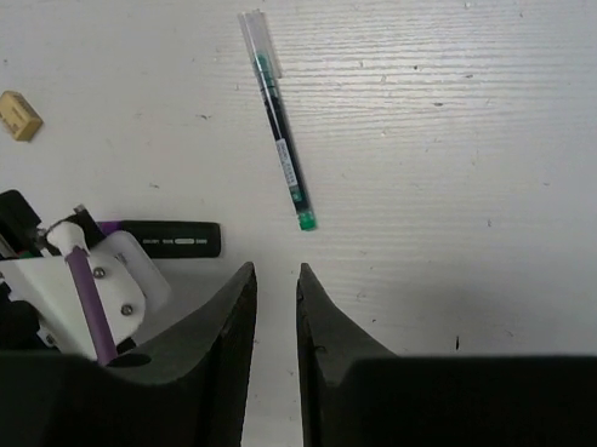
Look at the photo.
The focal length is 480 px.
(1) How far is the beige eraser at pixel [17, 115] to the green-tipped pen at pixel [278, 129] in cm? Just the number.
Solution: 21
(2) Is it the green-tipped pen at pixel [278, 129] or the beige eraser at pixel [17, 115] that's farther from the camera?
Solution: beige eraser
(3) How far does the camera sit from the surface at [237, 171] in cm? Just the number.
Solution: 32
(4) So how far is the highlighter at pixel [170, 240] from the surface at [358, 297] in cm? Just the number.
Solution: 13
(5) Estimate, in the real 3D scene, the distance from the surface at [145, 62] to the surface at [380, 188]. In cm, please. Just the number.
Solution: 18
